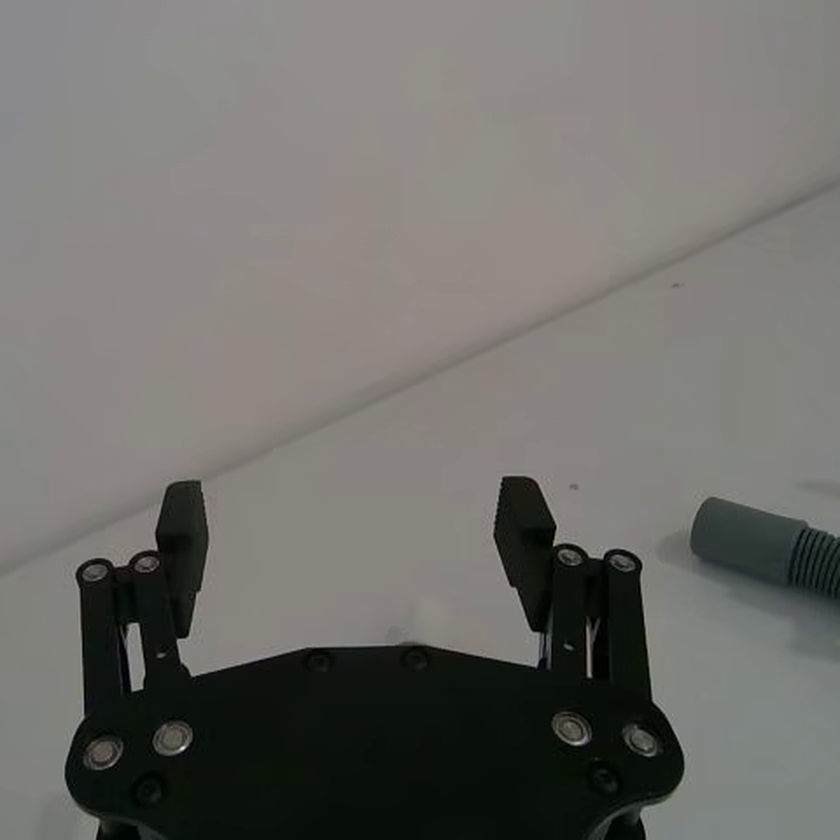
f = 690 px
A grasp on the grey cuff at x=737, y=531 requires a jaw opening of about 1.0 inches.
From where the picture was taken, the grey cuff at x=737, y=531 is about 11.1 inches away.
